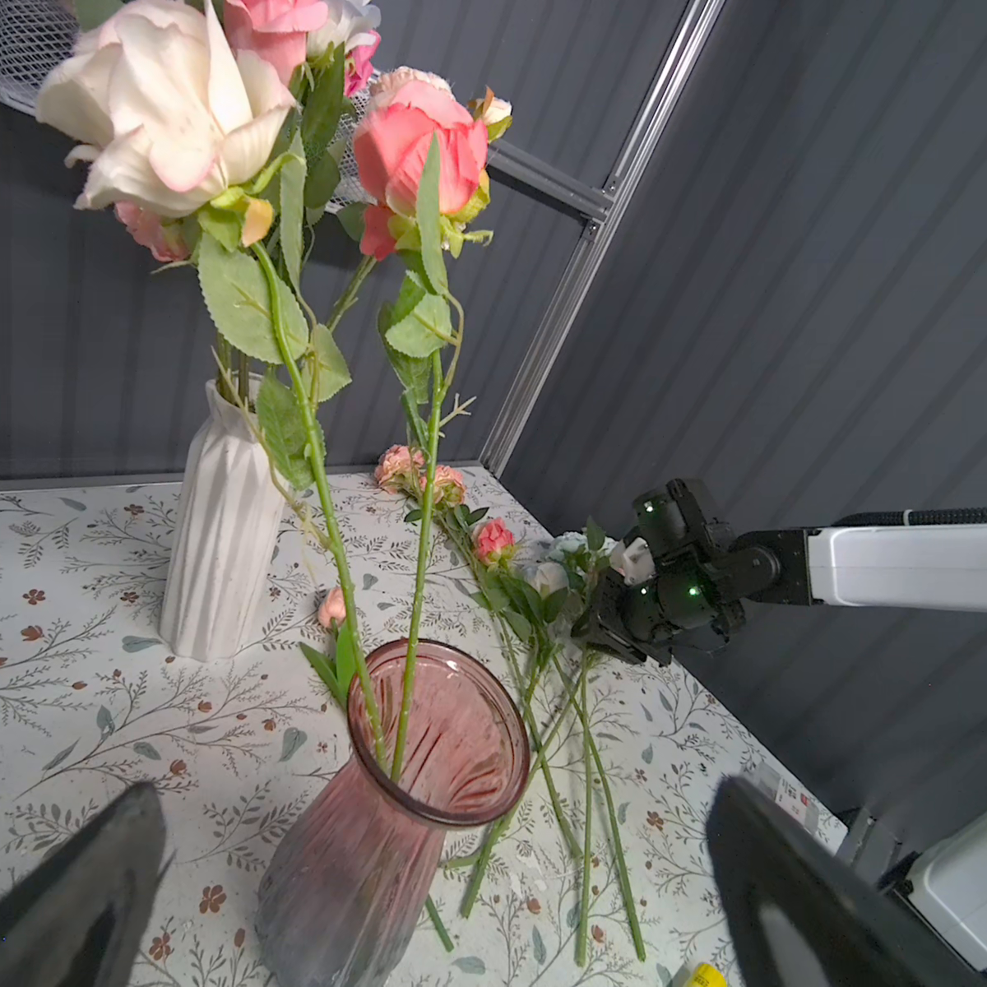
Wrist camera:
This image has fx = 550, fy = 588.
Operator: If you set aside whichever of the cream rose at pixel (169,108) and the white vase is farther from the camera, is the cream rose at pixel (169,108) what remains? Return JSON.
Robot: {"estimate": "yes"}
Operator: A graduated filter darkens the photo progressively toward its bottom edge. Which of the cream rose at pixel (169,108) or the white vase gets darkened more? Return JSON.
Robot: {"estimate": "the white vase"}
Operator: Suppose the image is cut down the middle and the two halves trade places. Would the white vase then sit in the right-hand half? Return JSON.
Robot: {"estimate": "yes"}
